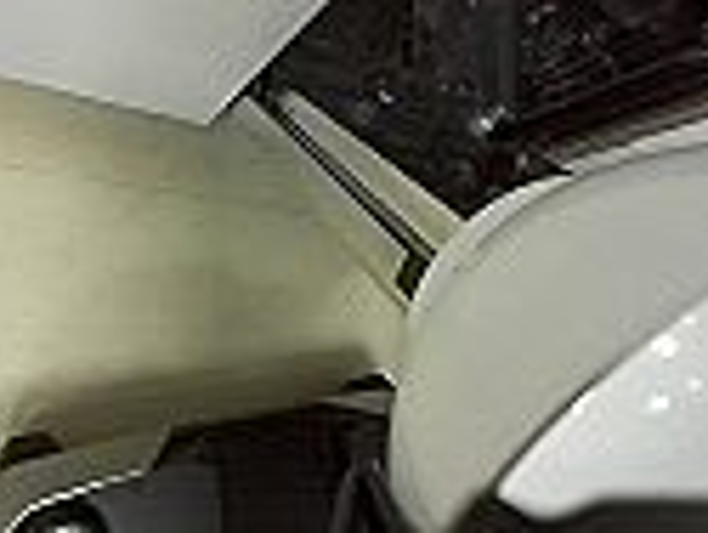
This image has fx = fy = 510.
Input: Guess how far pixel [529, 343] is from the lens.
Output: 0.221 m
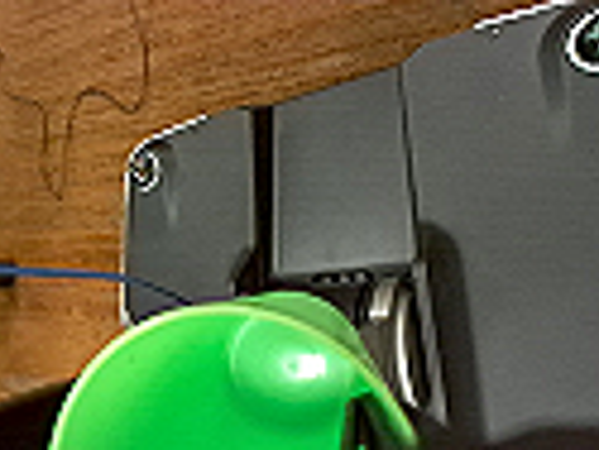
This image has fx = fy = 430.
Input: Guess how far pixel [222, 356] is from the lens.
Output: 0.163 m
